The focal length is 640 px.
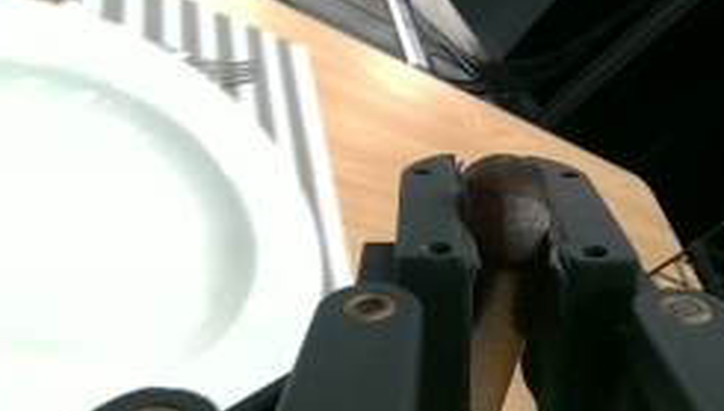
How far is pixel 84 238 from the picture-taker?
11.19 inches

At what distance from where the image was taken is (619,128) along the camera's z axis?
171.3 centimetres

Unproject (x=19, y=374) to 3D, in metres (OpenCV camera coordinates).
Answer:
(-0.116, 0.058, 0.235)

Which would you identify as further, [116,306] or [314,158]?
[314,158]

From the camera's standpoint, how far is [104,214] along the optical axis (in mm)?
296

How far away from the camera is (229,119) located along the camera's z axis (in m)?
0.337

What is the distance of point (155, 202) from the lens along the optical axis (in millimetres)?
313

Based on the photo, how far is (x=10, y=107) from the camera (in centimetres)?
29.4

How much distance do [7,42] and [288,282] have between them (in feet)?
0.505

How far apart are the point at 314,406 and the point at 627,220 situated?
672mm

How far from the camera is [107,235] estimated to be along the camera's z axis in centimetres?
29.1

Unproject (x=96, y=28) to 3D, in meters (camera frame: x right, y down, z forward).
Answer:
(-0.122, -0.082, 0.319)

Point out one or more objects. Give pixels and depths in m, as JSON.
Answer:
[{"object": "knife", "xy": [503, 211], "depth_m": 0.092}]

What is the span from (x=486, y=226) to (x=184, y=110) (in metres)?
0.261

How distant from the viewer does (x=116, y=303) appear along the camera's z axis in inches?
10.77

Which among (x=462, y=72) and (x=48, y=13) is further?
(x=462, y=72)

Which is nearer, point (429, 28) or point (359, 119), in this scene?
point (359, 119)

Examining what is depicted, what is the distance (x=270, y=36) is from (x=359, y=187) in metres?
0.133
